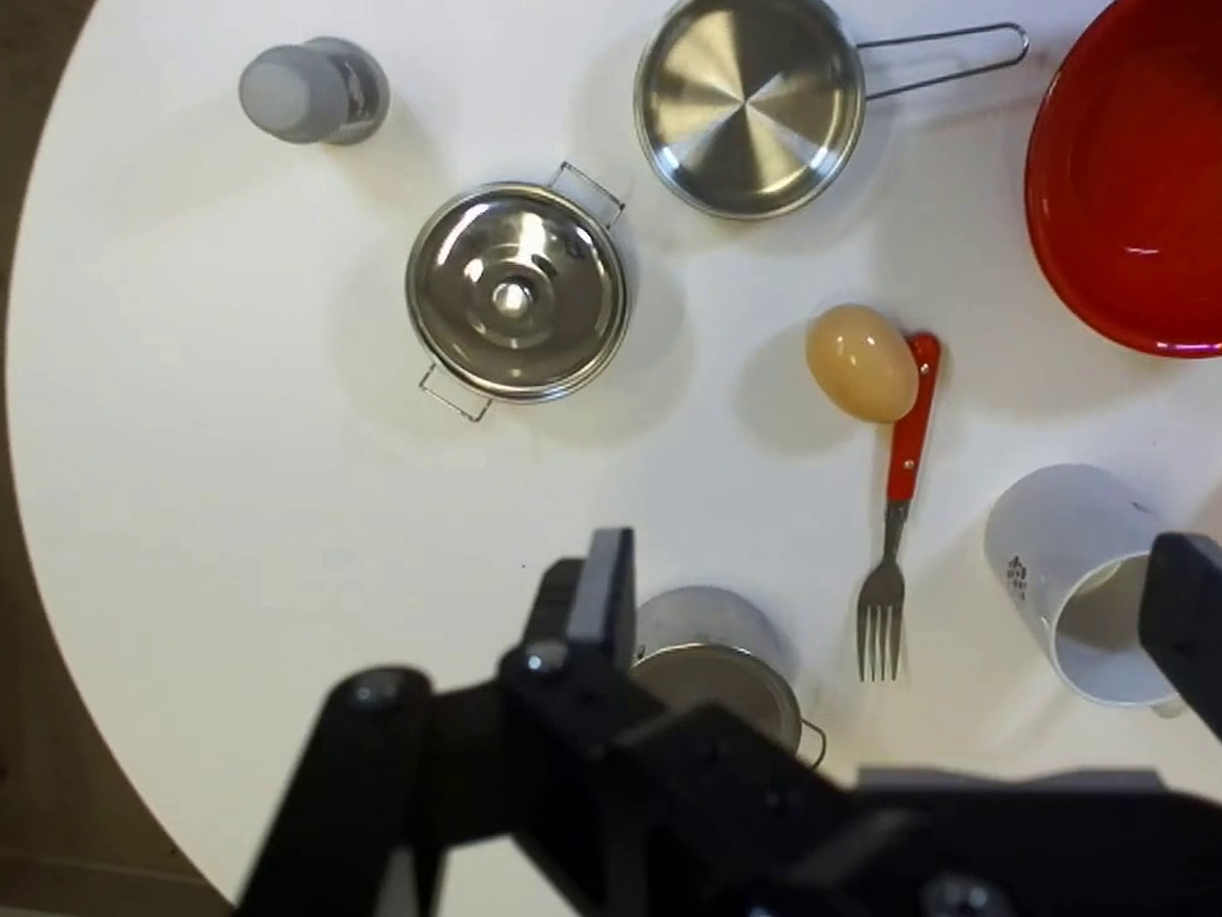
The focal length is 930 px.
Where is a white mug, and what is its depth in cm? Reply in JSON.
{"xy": [1059, 548], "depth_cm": 42.9}
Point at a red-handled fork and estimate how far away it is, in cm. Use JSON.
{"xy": [910, 445], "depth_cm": 47.2}
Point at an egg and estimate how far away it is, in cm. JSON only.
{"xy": [861, 362], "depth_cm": 43.1}
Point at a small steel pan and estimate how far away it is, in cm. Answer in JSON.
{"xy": [750, 110], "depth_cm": 40.9}
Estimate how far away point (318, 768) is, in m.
0.095
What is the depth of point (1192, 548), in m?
0.149
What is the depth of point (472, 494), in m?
0.490
